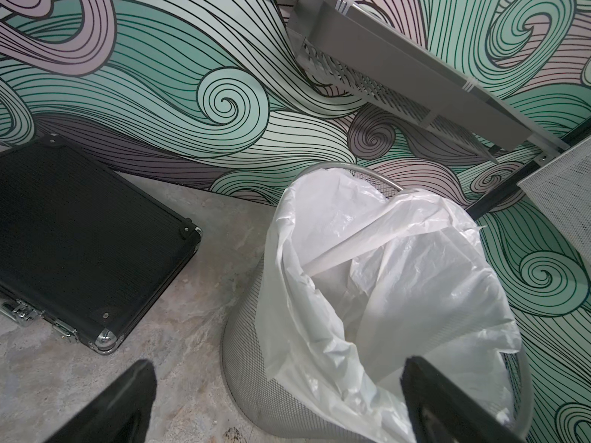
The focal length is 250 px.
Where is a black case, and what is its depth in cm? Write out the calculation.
Pixel: (52, 228)
Opposite edges: (7, 296), (96, 161)
Size in the image = √((96 - 7)² + (296 - 161)²) = 162 px
Actual size ≈ 21.5 cm
Depth = focal length · actual size / size in the image = 250 · 21.5 / 162 = 33.2 cm
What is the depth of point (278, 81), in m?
0.45
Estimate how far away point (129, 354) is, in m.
0.34
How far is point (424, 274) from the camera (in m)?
0.33
